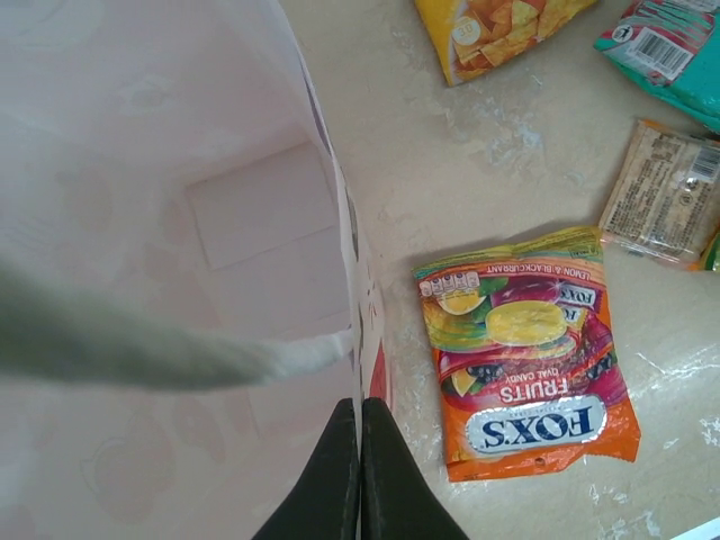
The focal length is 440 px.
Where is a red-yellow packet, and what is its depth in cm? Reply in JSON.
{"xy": [533, 390], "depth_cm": 29.7}
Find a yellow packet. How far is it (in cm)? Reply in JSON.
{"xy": [476, 34], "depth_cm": 31.6}
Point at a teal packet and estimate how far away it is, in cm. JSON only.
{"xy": [664, 44], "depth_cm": 28.6}
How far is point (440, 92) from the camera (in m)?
0.335
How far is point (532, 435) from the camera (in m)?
0.303
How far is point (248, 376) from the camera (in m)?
0.339
